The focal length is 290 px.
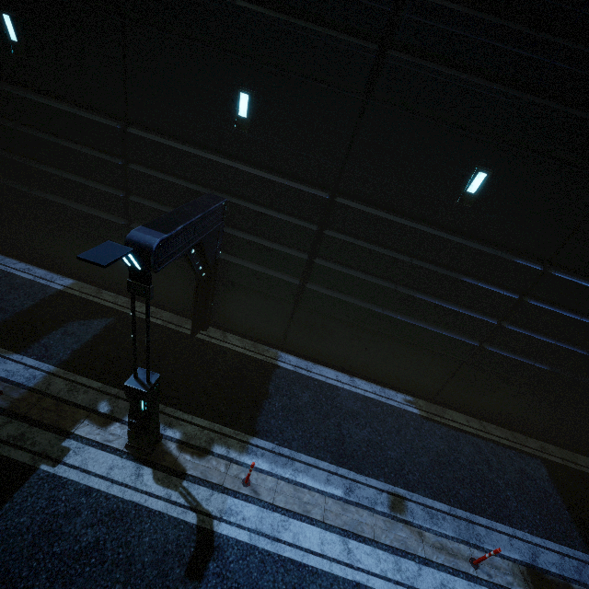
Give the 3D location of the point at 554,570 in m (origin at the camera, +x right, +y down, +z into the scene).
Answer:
(6.55, 6.94, 7.42)

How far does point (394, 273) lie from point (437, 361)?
151 inches

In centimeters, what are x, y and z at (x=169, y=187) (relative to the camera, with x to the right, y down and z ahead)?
(-363, -312, 856)

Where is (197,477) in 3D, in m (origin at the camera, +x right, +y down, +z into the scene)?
(-2.29, 4.30, 6.93)

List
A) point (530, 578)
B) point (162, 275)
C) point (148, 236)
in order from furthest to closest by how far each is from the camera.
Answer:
point (162, 275) > point (530, 578) > point (148, 236)

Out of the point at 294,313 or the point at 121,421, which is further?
the point at 294,313

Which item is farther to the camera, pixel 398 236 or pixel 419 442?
pixel 419 442

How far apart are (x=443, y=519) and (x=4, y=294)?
14823 millimetres

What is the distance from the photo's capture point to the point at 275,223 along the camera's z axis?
27.9ft

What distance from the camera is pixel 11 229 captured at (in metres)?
10.8

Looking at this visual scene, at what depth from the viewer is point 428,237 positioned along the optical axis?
7914 mm

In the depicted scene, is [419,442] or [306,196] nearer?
[306,196]

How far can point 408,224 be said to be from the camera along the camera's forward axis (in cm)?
785

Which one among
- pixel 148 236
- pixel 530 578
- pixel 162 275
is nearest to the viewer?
pixel 148 236

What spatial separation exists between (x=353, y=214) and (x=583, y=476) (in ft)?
39.3

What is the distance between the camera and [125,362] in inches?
351

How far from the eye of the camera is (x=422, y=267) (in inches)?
329

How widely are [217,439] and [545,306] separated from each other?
31.9ft

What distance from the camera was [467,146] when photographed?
6.91m

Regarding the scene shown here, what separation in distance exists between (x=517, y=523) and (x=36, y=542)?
11.4 meters

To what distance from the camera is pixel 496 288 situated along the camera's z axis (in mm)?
8312

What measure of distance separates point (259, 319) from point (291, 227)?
3790mm

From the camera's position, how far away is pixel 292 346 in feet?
36.2
